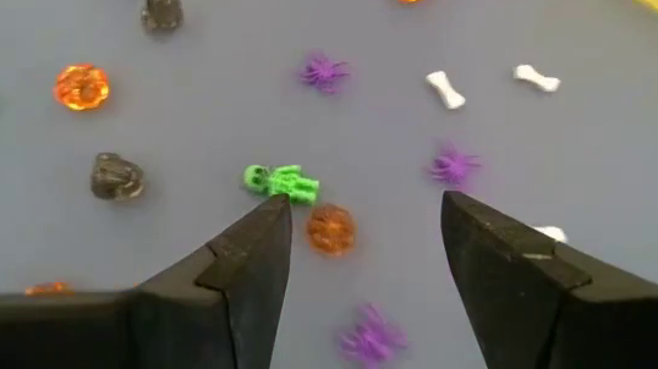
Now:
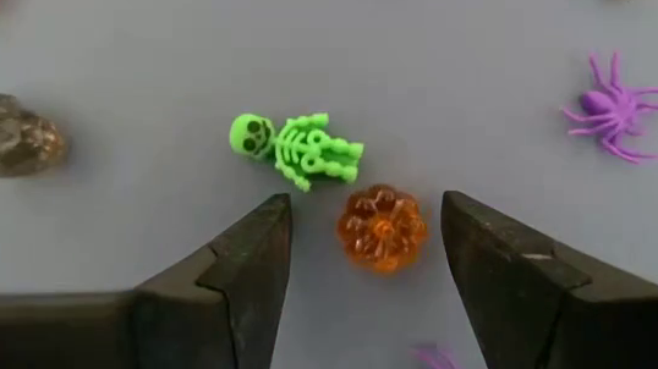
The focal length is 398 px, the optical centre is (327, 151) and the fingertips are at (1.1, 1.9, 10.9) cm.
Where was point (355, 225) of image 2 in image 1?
[317, 227]
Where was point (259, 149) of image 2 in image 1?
[262, 183]
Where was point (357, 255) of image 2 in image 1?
[319, 247]
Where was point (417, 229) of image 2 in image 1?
[353, 230]
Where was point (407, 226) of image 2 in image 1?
[347, 228]
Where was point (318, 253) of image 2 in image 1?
[295, 248]
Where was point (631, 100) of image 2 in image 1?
[462, 161]
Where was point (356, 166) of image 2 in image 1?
[315, 194]
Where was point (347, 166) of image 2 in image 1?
[310, 194]
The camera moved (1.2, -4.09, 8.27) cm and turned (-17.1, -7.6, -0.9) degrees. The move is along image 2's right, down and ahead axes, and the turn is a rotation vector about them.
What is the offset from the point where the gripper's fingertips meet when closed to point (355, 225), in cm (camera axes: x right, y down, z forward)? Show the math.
Match in image 1: (317, 227)
Lens distortion: small
Corrected for the turn = (317, 227) rotated by (17.1, 7.6, 0.9) degrees = (370, 107)
Disparity in y = 107 − 225 = -118 px
Pixels from centre = 107 − 151 = -44 px
Depth = (focal length × move down − pixels from centre × move ahead) / disparity = (398 × (-4.09) − (-44) × 8.27) / (-118) = (-1627.82 − (-363.88)) / (-118) = -1263.94 / (-118) = 10.7 cm
Right of the camera = (x − centre x) × depth / focal length = (355 − 327) × 10.7 / 398 = 0.8 cm
Down from the camera = (y − centre y) × depth / focal length = (225 − 151) × 10.7 / 398 = 2.0 cm
Offset = (right, down, depth) − fingertips = (0.8, 2.0, 10.7) − (1.1, 1.9, 10.9) = (-0.3, 0.1, -0.2) cm
Between the fingers? yes
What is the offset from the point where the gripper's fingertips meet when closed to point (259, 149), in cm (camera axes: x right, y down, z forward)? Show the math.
Match in image 1: (262, 183)
Lens distortion: small
Corrected for the turn = (262, 183) rotated by (17.1, 7.6, 0.9) degrees = (315, 62)
Disparity in y = 62 − 149 = -87 px
Pixels from centre = 62 − 151 = -89 px
Depth = (focal length × move down − pixels from centre × move ahead) / disparity = (398 × (-4.09) − (-89) × 8.27) / (-87) = (-1627.82 − (-736.03)) / (-87) = -891.79 / (-87) = 10.3 cm
Right of the camera = (x − centre x) × depth / focal length = (259 − 327) × 10.3 / 398 = -1.8 cm
Down from the camera = (y − centre y) × depth / focal length = (149 − 151) × 10.3 / 398 = -0.1 cm
Offset = (right, down, depth) − fingertips = (-1.8, -0.1, 10.3) − (1.1, 1.9, 10.9) = (-2.9, -2.0, -0.6) cm
Between the fingers? no
